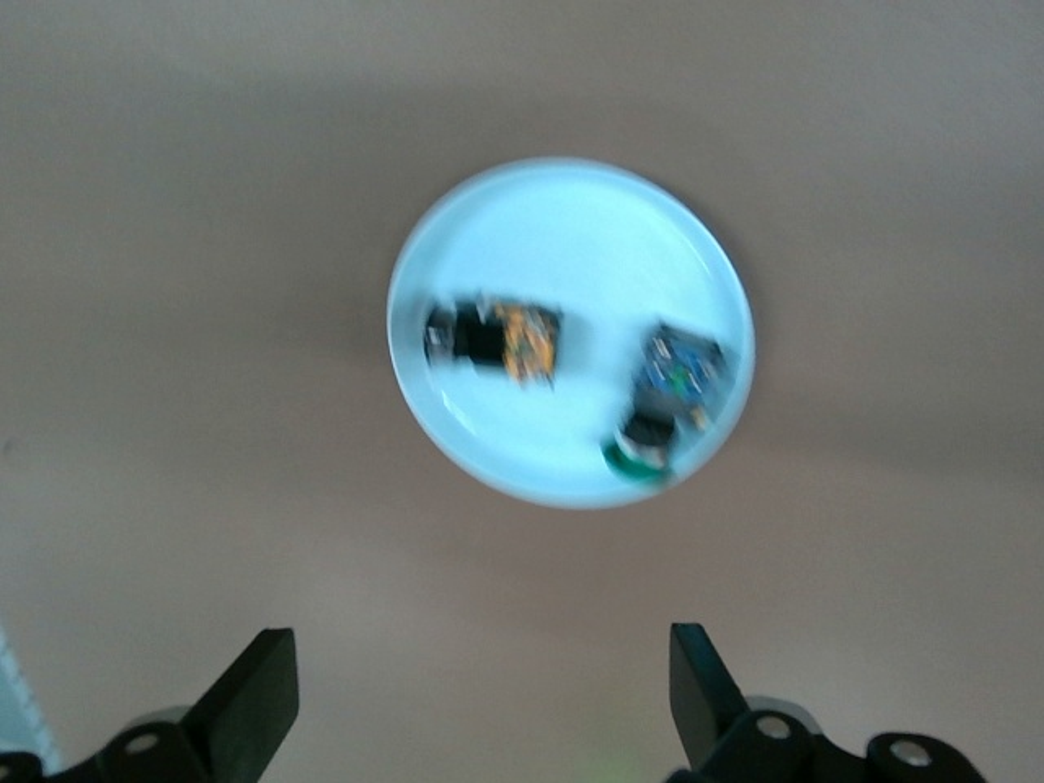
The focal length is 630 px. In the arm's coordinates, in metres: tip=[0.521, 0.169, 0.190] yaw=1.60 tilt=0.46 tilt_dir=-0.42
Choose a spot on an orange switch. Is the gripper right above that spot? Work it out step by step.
Orange switch: pixel (514, 338)
Going straight down, the gripper lands at: (582, 341)
Offset right in the image ≈ -0.031 m
Offset up in the image ≈ 0.011 m
Image right, in the arm's axes = (cos(yaw), sin(yaw)) = (cos(1.60), sin(1.60)) = (-0.029, 1.000)
Image up, in the arm's axes = (-sin(yaw), cos(yaw)) = (-1.000, -0.029)
Move = offset right × image right + offset up × image up = -0.031 × (-0.029, 1.000) + 0.011 × (-1.000, -0.029) = (-0.010, -0.031) m
Target = tip + move = (0.521, 0.169) + (-0.010, -0.031) = (0.511, 0.138) m
Length of the move = √((-0.010)² + (-0.031)²) = 0.033 m
Lined up (within 0.02 m)? 0.033 ≥ 0.02, so no
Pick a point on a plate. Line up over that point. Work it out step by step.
Plate: pixel (555, 229)
Going straight down, the gripper lands at: (582, 341)
Offset right in the image ≈ -0.014 m
Offset up in the image ≈ 0.057 m
Image right, in the arm's axes = (cos(yaw), sin(yaw)) = (cos(1.60), sin(1.60)) = (-0.029, 1.000)
Image up, in the arm's axes = (-sin(yaw), cos(yaw)) = (-1.000, -0.029)
Move = offset right × image right + offset up × image up = -0.014 × (-0.029, 1.000) + 0.057 × (-1.000, -0.029) = (-0.057, -0.016) m
Target = tip + move = (0.521, 0.169) + (-0.057, -0.016) = (0.464, 0.153) m
Length of the move = √((-0.057)² + (-0.016)²) = 0.059 m
Lined up already (within 0.02 m)? 0.059 ≥ 0.02, so no
